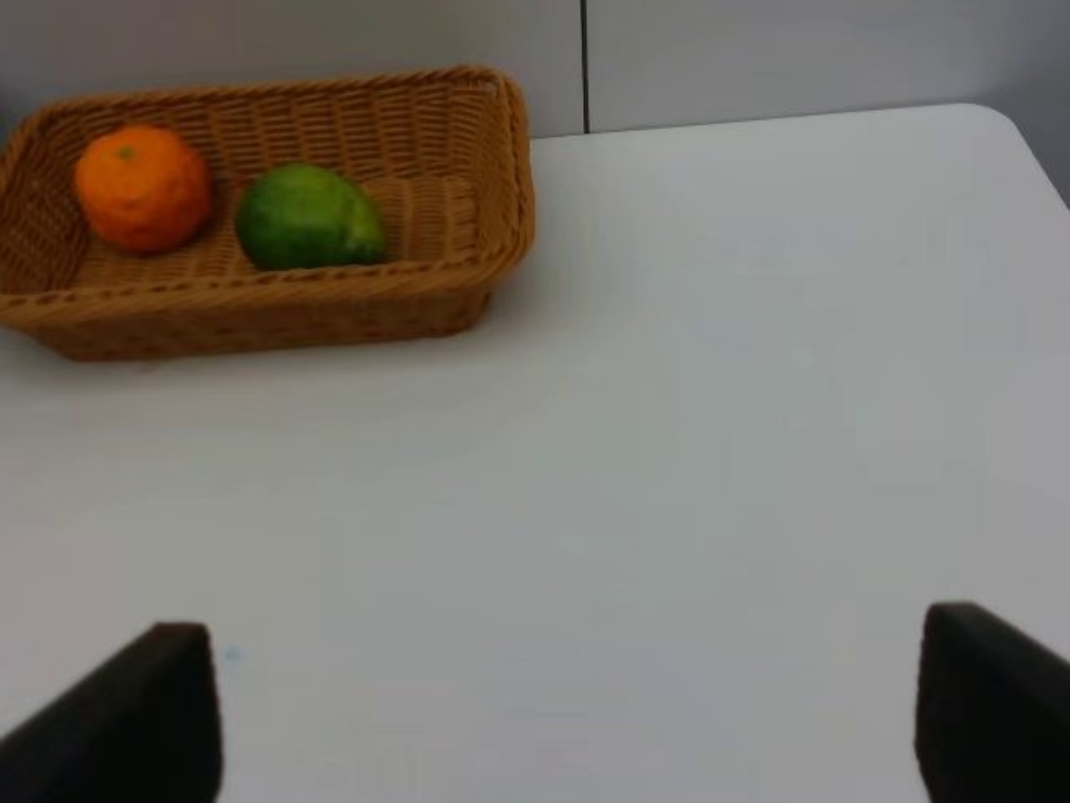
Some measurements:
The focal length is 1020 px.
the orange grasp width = 0.07 m
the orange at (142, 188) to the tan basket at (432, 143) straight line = 0.18 m
